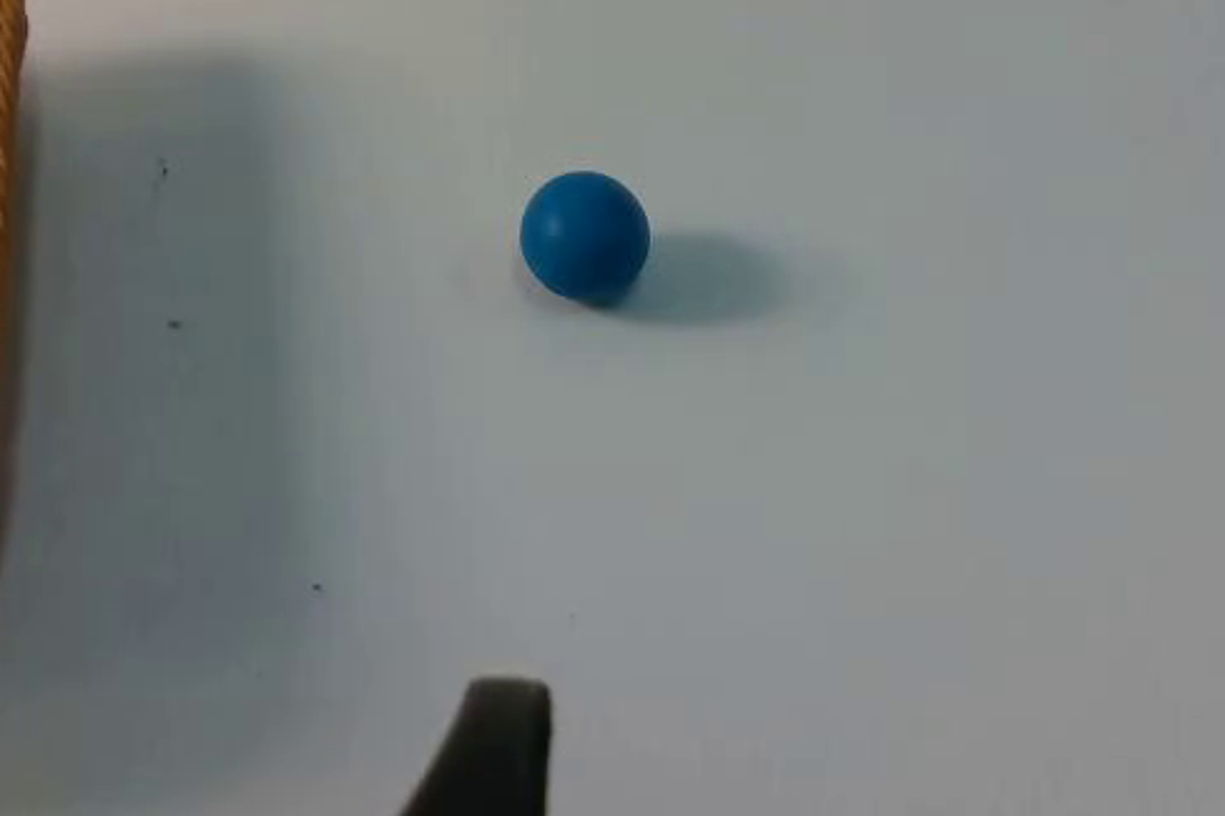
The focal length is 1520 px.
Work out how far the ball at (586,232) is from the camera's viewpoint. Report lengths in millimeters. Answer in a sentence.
That's 496 mm.
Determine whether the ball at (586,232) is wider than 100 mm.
nope
